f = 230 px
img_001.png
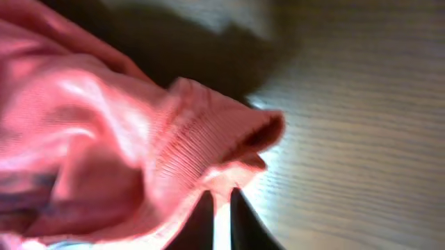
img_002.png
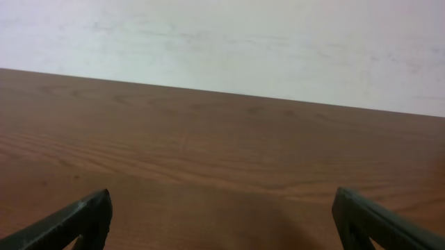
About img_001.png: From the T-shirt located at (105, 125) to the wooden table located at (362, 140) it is 13.5 centimeters.
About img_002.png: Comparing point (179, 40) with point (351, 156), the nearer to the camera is point (351, 156).
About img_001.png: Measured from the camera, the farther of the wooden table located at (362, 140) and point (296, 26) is the wooden table located at (362, 140).
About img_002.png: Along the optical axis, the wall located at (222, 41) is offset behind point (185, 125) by 9.0 centimeters.
